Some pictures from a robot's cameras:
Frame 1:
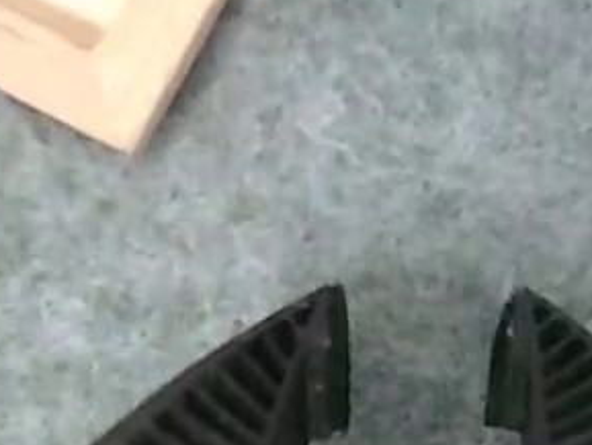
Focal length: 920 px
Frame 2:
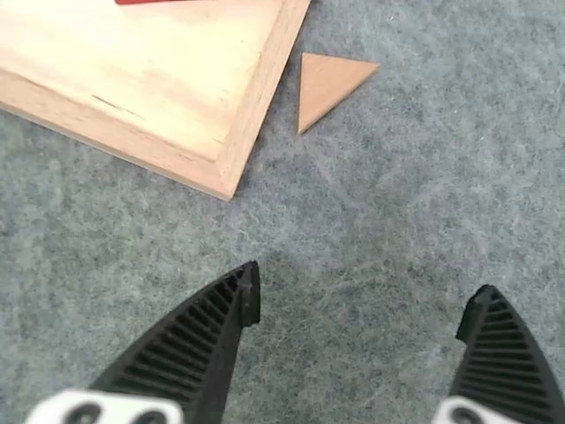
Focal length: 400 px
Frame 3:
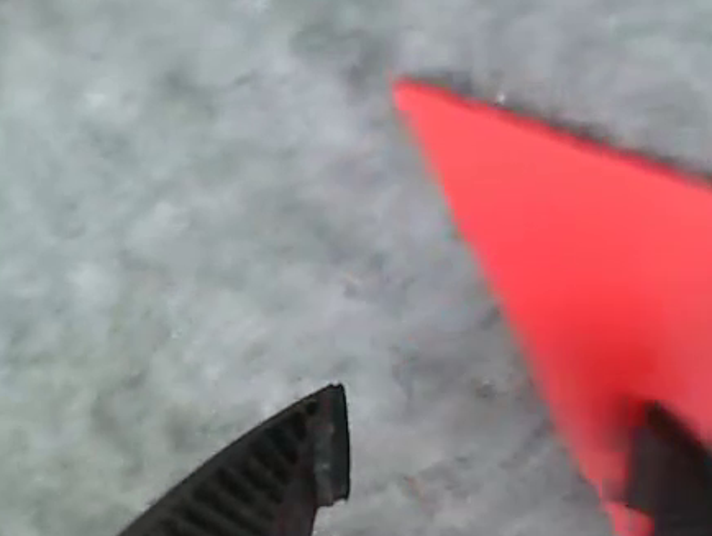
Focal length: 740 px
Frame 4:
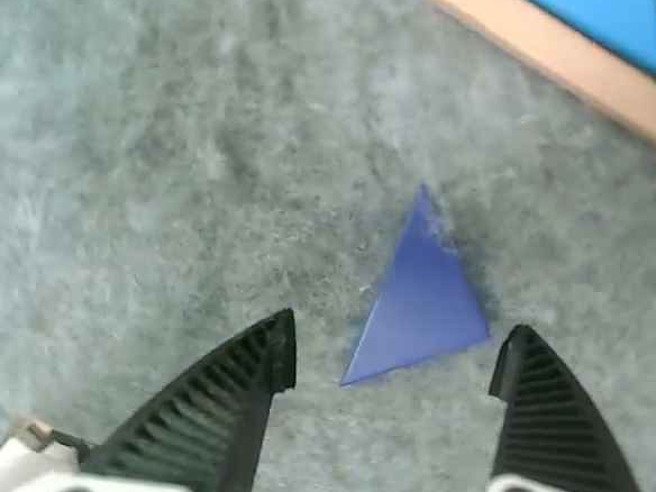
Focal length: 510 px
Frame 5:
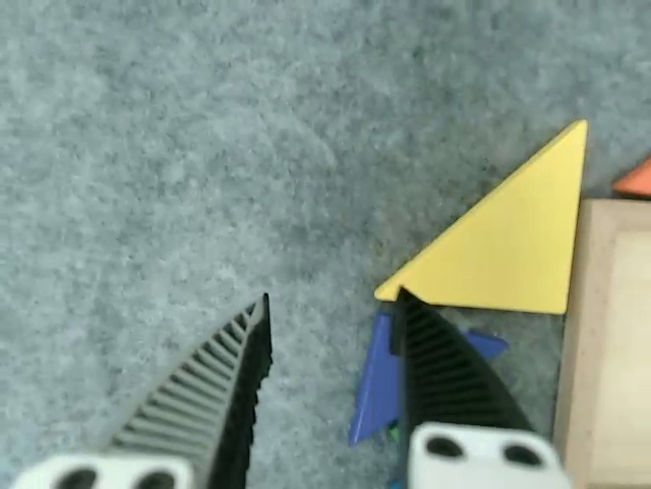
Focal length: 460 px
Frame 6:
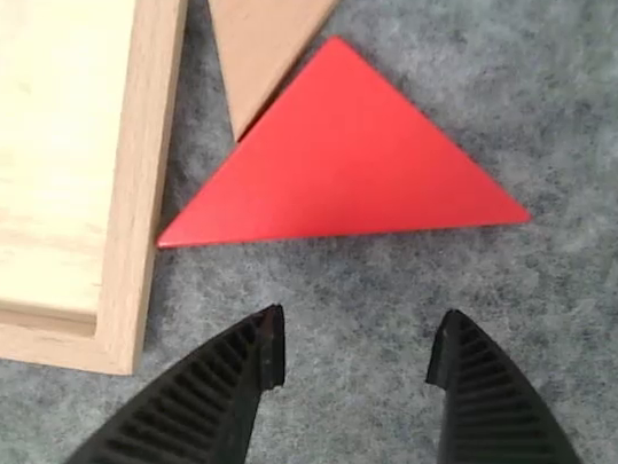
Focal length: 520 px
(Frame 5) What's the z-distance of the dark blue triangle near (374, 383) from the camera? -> 16.5 cm
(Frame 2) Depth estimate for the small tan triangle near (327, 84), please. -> 16.9 cm
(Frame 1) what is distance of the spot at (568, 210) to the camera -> 13.3 cm
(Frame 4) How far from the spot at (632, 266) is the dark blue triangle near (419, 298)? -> 5.9 cm
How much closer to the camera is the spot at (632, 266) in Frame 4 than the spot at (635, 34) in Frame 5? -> 3.0 cm
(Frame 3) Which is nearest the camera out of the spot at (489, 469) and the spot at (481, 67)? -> the spot at (481, 67)
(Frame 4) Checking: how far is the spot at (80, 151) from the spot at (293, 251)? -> 7.9 cm
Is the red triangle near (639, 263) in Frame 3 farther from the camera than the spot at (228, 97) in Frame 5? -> no
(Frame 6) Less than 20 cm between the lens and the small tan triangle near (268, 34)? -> yes
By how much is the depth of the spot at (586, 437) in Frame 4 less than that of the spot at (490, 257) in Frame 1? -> 4.4 cm
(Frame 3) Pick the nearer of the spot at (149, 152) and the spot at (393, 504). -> the spot at (149, 152)
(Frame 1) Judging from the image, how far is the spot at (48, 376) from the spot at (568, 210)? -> 7.7 cm
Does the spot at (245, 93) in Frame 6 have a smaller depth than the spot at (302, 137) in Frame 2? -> yes
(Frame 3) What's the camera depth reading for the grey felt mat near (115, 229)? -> 12.6 cm
